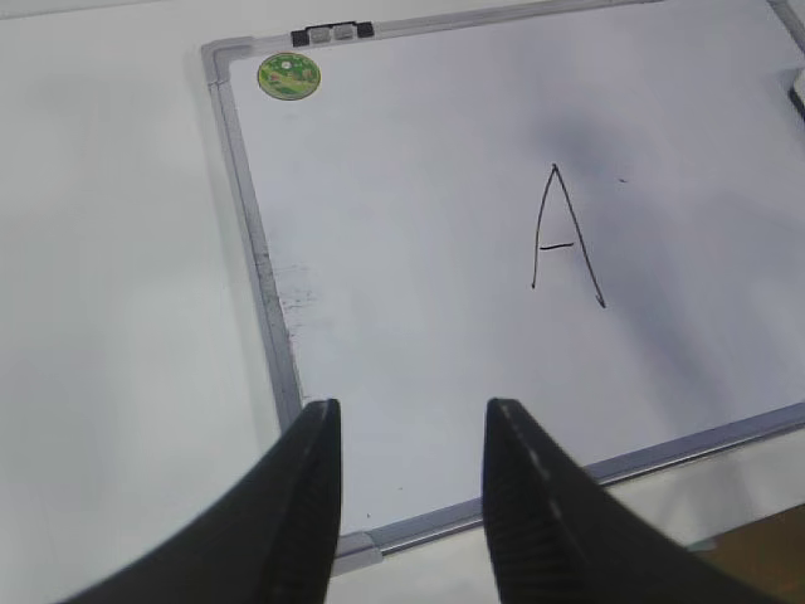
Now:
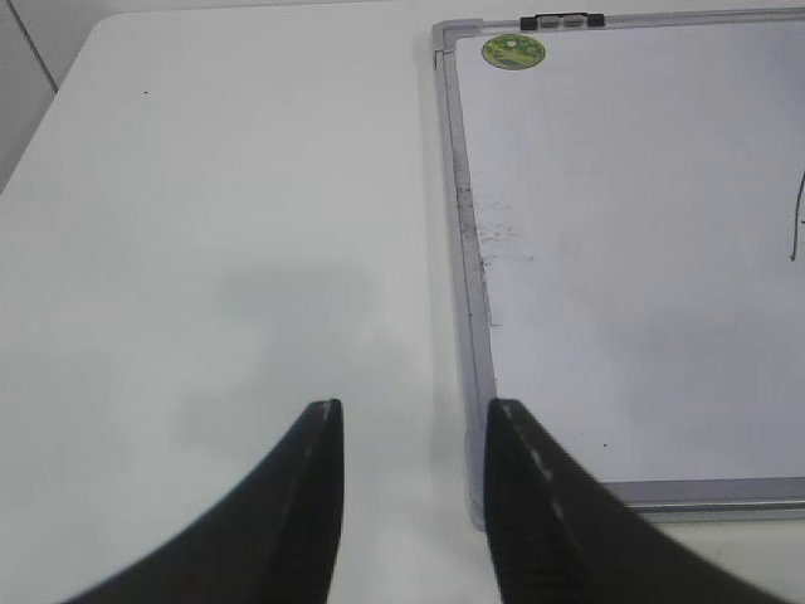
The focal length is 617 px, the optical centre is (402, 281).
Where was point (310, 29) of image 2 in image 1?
[62, 53]
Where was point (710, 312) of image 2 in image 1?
[474, 351]
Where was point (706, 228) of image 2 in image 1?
[469, 266]
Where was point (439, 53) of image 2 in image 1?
[213, 86]
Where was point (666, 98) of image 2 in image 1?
[432, 124]
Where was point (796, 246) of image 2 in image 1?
[536, 273]
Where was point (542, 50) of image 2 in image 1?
[317, 73]
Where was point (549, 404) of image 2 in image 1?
[357, 466]
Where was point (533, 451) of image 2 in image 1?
on the gripper
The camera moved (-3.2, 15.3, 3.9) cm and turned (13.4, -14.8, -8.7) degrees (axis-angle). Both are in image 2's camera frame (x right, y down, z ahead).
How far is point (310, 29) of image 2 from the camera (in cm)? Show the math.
Same point in image 1: (62, 53)
Lens distortion: small
With the camera's turn undone = (62, 53) rotated by (-13.4, 14.8, 8.7) degrees = (282, 189)
Disparity in y = 189 - 29 = 160 px
Pixels from centre = 189 - 281 = -92 px
Depth = (focal length × move down - pixels from centre × move ahead) / disparity = (617 × 15.3 - (-92) × 3.9) / 160 = (9440.1 - (-358.8)) / 160 = 9798.9 / 160 = 61.2 cm
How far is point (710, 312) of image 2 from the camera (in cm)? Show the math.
Same point in image 1: (474, 351)
Lens distortion: small
With the camera's turn undone = (474, 351) rotated by (-13.4, 14.8, 8.7) degrees = (629, 539)
Disparity in y = 539 - 312 = 227 px
Pixels from centre = 539 - 281 = 258 px
Depth = (focal length × move down - pixels from centre × move ahead) / disparity = (617 × 15.3 - 258 × 3.9) / 227 = (9440.1 - 1006.2) / 227 = 8433.9 / 227 = 37.2 cm
